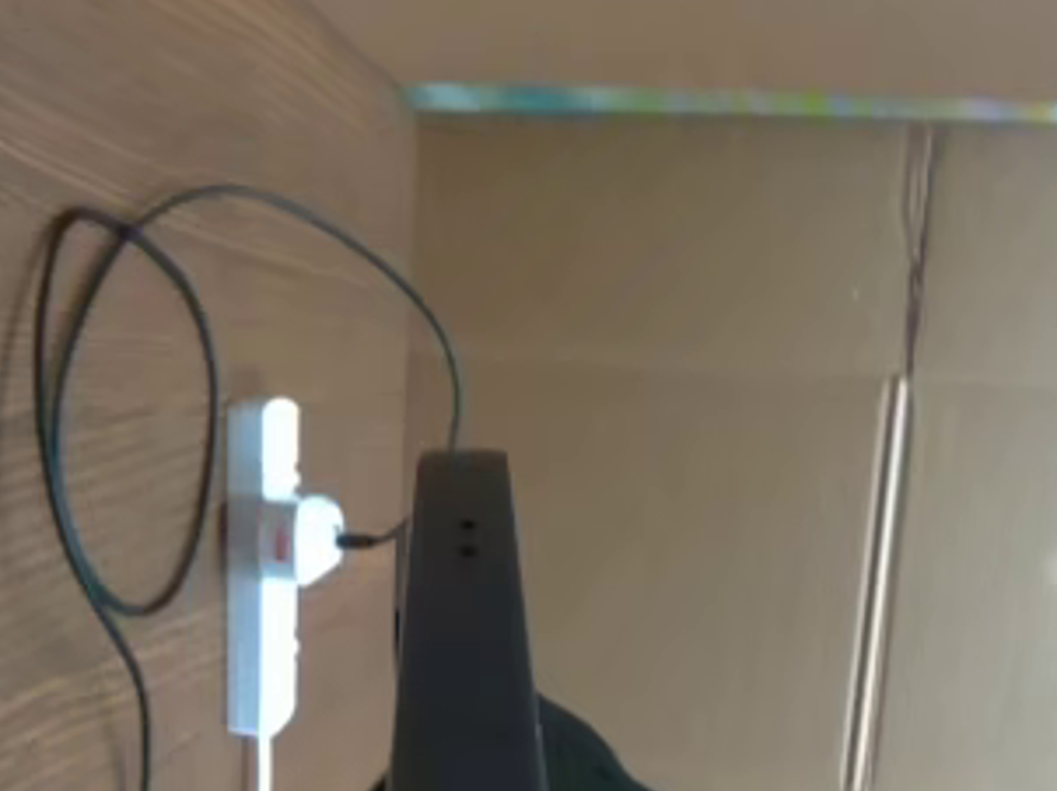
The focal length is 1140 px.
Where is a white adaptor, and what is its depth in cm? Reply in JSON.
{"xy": [281, 530], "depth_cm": 66.4}
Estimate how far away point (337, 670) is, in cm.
91.7
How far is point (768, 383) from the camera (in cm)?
99.6
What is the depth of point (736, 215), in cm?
98.2
